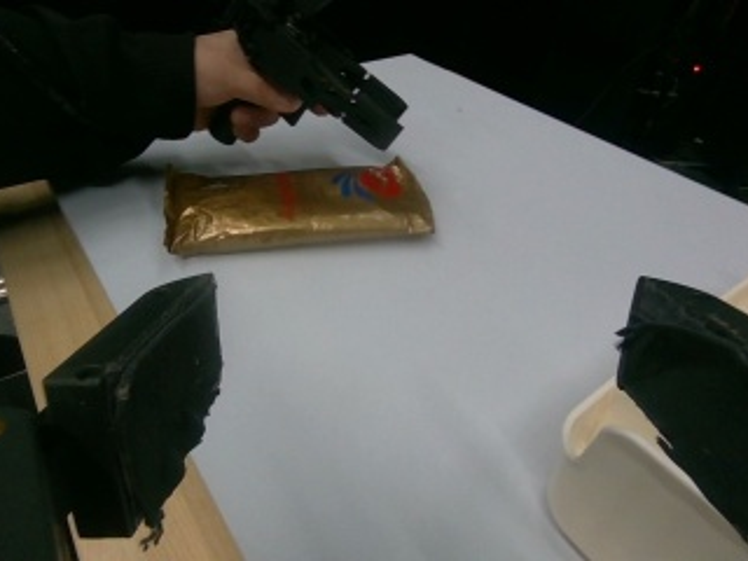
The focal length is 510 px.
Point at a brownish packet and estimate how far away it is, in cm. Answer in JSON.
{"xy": [232, 213], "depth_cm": 35.7}
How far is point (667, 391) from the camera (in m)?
0.083
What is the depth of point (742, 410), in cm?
6.8
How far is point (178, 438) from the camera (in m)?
0.079
